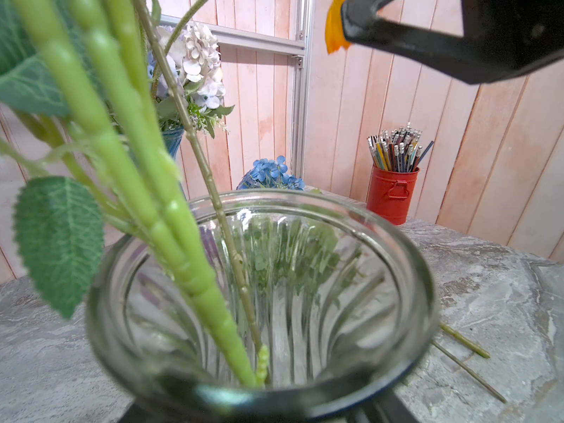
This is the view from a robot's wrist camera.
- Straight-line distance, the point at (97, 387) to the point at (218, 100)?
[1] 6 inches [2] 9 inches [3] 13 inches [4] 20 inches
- 3
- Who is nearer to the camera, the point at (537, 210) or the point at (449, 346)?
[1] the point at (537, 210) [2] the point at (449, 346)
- 2
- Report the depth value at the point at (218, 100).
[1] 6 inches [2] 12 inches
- 2
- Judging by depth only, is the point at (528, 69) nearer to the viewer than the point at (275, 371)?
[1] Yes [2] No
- 2
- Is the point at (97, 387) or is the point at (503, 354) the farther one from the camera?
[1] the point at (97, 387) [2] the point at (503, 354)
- 2
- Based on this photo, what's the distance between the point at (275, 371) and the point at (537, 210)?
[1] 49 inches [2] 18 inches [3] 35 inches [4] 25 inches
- 4
